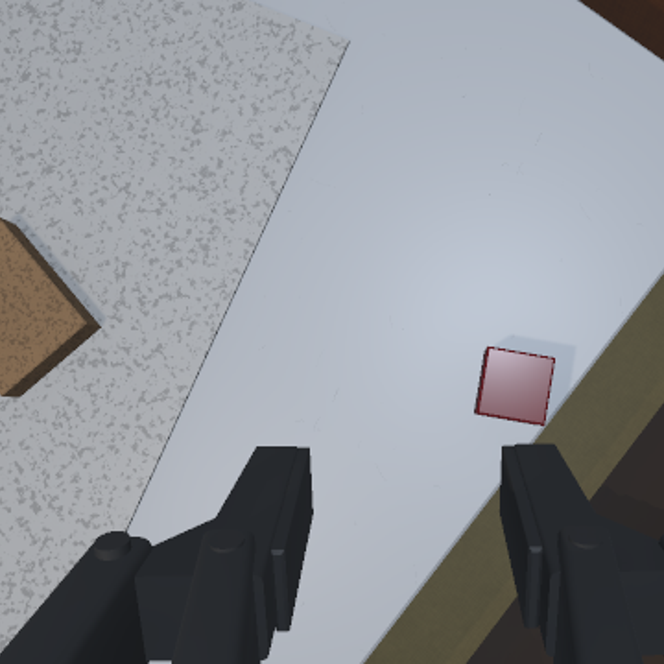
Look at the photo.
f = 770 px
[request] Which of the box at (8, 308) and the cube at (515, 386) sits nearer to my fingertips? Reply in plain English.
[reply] Between the box at (8, 308) and the cube at (515, 386), the end effector is closest to the cube.
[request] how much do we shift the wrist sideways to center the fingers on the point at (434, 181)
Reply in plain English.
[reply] Taken left-right from the claw, the point at (434, 181) is located 1.8 centimetres to the right.
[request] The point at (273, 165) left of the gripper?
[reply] yes
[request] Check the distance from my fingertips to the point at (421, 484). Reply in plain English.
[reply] The distance from the fingertips to the point at (421, 484) is 32.0 centimetres.
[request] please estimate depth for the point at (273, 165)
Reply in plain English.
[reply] Measured from the camera, the point at (273, 165) is 47.2 centimetres away.
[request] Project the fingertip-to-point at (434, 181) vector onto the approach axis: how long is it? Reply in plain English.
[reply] Along the tool axis, the point at (434, 181) sits beyond the tool tip by 35.4 centimetres.
